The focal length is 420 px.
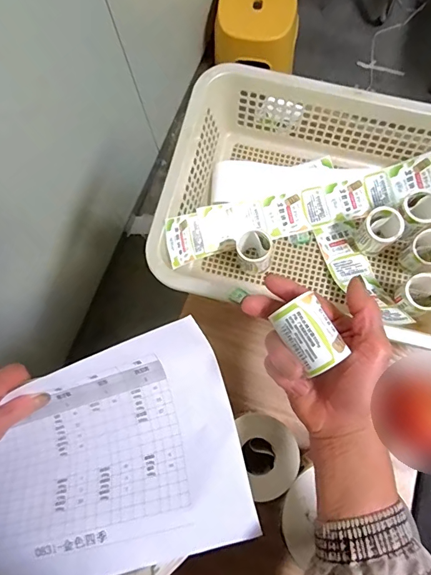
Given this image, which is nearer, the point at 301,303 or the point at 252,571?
the point at 301,303

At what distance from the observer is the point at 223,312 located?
1.667 feet

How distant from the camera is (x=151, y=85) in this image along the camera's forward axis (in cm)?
150.1

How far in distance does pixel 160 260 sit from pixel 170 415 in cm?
15.2

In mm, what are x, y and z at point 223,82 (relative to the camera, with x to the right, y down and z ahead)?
(10, -229, 477)

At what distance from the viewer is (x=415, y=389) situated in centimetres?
42.6

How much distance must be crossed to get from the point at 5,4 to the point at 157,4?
0.509 metres

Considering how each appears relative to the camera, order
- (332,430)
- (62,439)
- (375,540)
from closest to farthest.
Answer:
(375,540) < (332,430) < (62,439)

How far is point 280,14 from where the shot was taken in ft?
3.999

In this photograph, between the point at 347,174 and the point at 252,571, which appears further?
the point at 347,174

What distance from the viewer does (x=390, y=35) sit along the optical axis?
1412 millimetres

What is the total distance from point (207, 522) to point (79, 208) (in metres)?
0.820

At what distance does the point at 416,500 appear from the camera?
0.442m

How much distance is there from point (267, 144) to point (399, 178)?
0.172 metres

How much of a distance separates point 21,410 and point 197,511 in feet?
0.608

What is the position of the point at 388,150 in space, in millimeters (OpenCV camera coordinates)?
(213, -167, 511)

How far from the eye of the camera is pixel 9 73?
1.057 m

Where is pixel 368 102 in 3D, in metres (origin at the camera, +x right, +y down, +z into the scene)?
(0.172, -0.206, 0.467)

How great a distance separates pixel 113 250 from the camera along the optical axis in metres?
1.190

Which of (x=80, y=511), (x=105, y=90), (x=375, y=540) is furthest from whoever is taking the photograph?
(x=105, y=90)

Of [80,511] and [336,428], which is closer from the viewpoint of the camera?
[336,428]

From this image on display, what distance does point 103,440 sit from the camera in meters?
0.406

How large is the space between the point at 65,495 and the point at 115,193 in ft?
2.679
